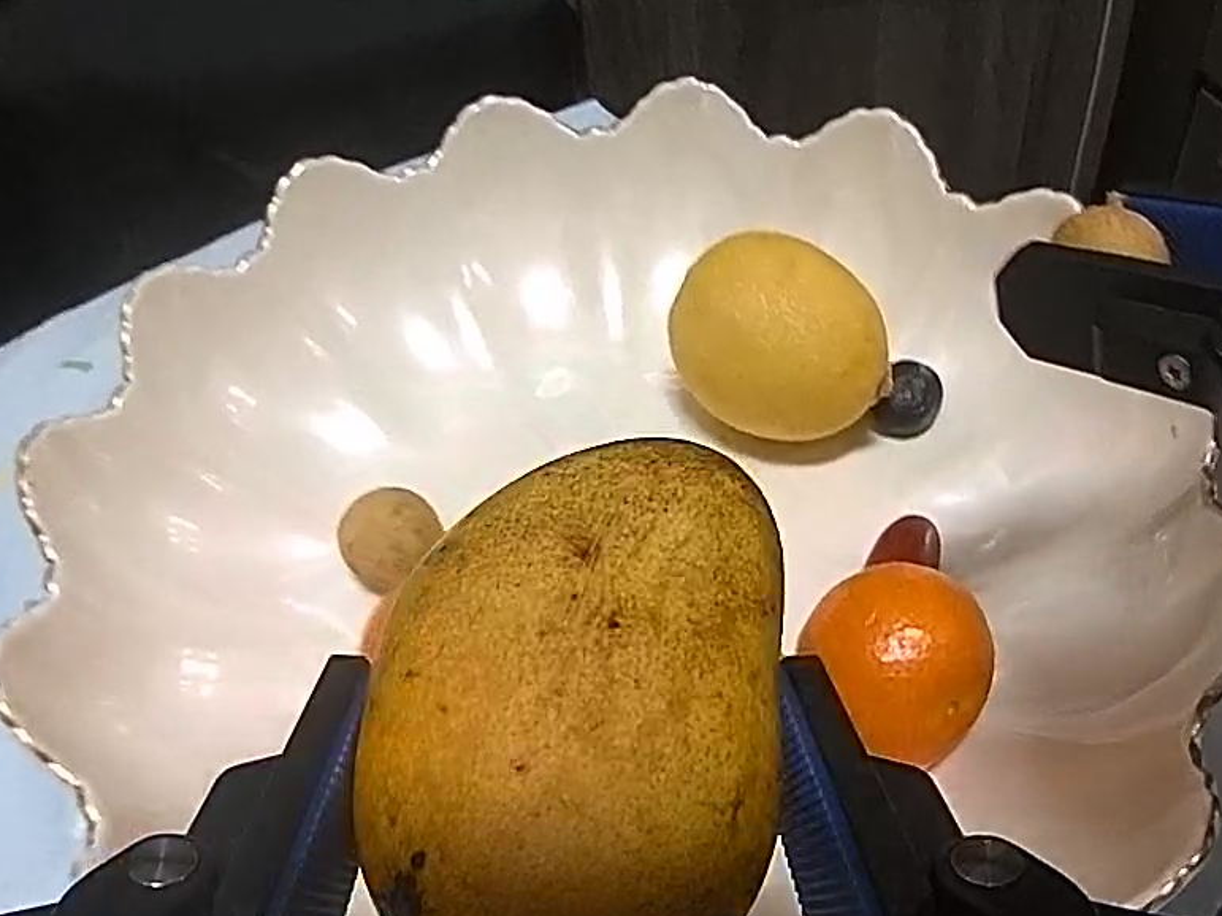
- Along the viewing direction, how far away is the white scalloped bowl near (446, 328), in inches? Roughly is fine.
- Depth: 11 inches.
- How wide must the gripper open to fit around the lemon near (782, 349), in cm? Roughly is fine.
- Looks like 6 centimeters.
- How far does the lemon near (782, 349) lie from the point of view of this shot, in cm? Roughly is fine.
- The depth is 24 centimeters.
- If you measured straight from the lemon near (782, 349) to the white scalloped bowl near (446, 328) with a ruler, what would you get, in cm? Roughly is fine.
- I get 10 centimeters.
